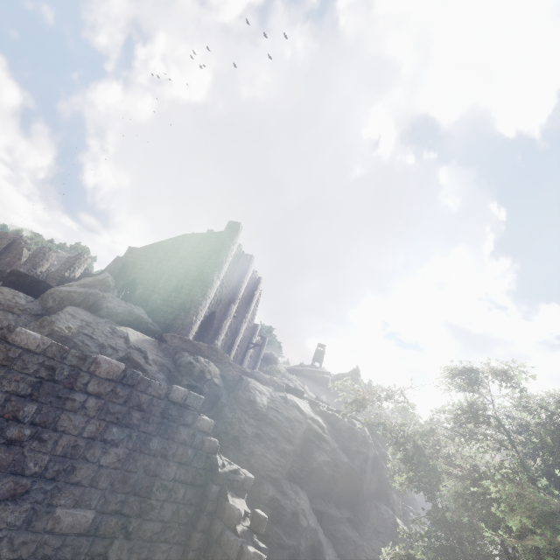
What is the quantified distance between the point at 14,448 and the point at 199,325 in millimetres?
18275

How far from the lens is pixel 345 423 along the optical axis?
18.0 meters

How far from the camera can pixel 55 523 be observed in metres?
5.72

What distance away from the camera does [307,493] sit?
1514cm

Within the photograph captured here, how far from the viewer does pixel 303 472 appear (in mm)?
14945

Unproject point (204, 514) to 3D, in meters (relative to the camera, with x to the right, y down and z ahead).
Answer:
(-2.03, 6.29, 7.53)

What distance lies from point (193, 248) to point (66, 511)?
72.8 feet

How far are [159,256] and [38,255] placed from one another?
524 inches

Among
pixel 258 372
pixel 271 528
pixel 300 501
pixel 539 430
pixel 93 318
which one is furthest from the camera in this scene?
pixel 258 372

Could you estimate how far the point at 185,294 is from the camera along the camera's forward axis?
23672 mm

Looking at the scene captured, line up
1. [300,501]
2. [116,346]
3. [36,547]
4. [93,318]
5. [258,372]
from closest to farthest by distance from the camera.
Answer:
1. [36,547]
2. [300,501]
3. [116,346]
4. [93,318]
5. [258,372]

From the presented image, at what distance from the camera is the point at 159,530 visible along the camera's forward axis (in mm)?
7004

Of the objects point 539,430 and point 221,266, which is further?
point 221,266

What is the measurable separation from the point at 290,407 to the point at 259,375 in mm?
2983

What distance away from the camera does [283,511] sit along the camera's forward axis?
12.7 meters

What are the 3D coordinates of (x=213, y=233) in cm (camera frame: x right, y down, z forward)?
(-635, -450, 2691)

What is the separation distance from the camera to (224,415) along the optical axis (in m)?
15.5

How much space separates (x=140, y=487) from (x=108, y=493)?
2.37 ft

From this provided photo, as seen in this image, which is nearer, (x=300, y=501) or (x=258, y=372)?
(x=300, y=501)

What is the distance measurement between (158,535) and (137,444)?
7.68ft

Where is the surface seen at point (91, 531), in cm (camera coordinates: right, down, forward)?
(-412, 549, 611)

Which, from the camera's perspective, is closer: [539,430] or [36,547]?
[36,547]

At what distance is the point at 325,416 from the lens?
1900 cm
